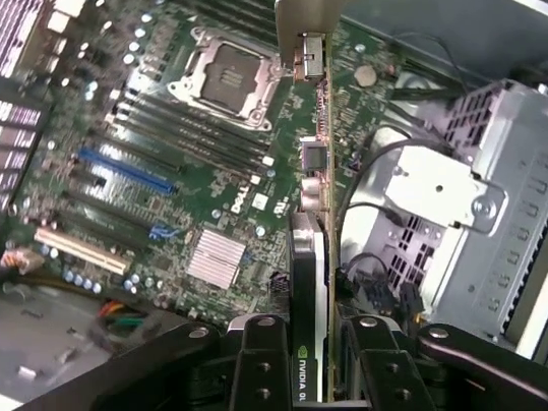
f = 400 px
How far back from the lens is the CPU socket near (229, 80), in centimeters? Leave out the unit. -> 37.0
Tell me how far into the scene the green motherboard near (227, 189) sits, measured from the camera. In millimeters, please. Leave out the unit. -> 372
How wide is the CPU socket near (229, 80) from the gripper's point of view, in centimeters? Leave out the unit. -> 8.4
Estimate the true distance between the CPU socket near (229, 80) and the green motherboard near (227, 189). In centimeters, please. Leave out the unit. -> 10.1
